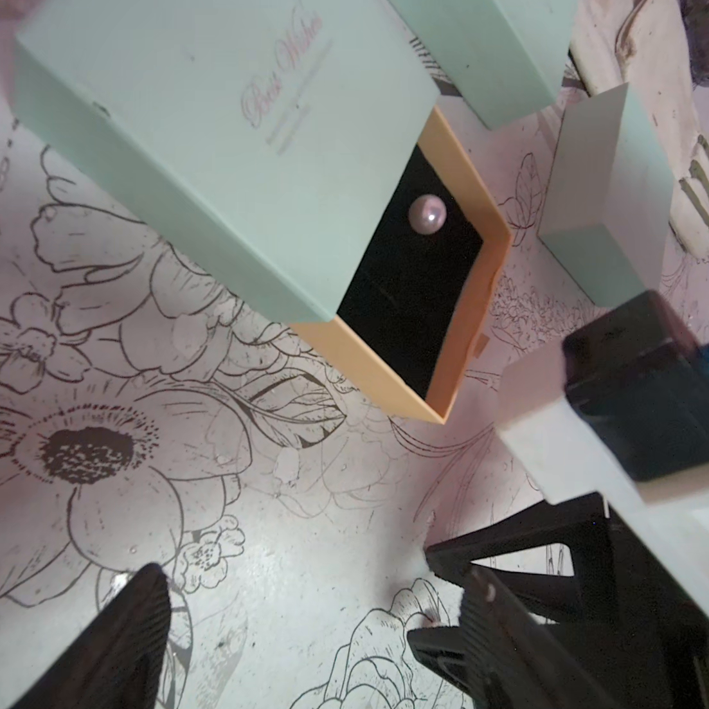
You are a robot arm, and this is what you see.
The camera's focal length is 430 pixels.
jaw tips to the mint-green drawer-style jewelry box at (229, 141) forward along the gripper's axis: 6 centimetres
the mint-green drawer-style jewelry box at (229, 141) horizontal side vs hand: left
